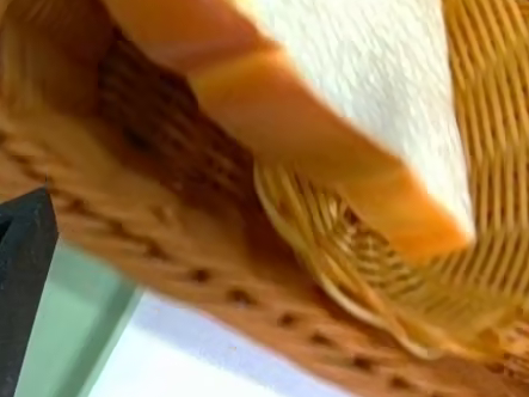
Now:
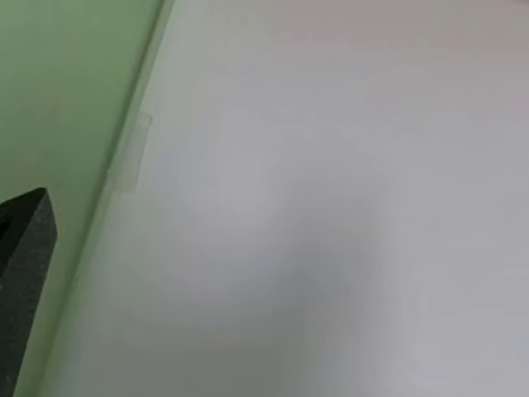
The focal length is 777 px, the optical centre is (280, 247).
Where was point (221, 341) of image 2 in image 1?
out of view
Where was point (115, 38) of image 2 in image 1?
out of view
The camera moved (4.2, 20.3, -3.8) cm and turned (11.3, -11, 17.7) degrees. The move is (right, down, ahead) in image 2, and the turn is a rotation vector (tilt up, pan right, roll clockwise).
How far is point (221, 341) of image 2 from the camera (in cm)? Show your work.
Match in image 1: out of view, so can't triangulate
Depth ≈ 24.3 cm
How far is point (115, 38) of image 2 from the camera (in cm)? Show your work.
Match in image 1: out of view, so can't triangulate
Depth ≈ 27.1 cm
